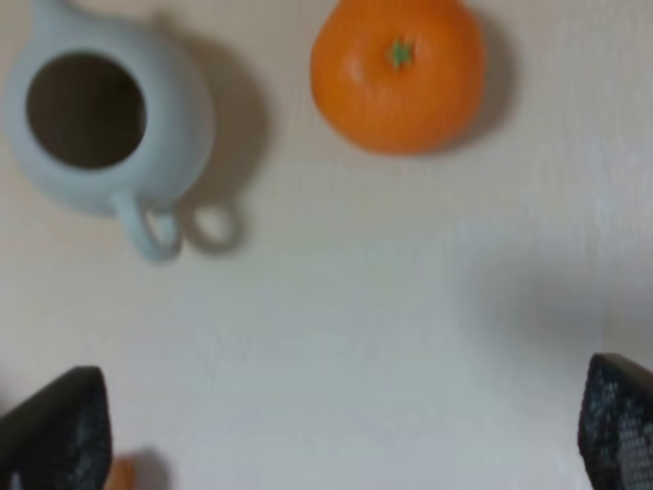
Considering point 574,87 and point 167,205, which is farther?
point 574,87

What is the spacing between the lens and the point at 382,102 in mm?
247

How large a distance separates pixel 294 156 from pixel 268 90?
0.034 m

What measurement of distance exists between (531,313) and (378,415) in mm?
92

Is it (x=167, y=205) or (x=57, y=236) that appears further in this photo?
(x=57, y=236)

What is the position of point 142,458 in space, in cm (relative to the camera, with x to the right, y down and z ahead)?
(-9.6, 11.0, 32.2)

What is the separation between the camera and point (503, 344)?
31.3 cm

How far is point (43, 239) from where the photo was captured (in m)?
0.310

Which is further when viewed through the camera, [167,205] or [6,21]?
[6,21]

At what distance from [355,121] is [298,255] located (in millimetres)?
81

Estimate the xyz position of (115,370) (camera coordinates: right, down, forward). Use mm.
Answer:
(-108, 63, 317)

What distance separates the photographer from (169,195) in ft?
0.862

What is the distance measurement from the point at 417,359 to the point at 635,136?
0.151m

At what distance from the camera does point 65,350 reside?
1.038 feet

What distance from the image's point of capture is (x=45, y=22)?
244 millimetres

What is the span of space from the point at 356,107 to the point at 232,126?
7.8cm

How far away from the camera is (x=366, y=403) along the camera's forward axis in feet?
1.041

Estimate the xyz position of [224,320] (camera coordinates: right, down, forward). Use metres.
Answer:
(-0.052, 0.037, 0.314)

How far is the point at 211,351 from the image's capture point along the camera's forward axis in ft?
1.035

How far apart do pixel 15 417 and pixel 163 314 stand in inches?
8.98

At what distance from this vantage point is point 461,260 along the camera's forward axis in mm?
309
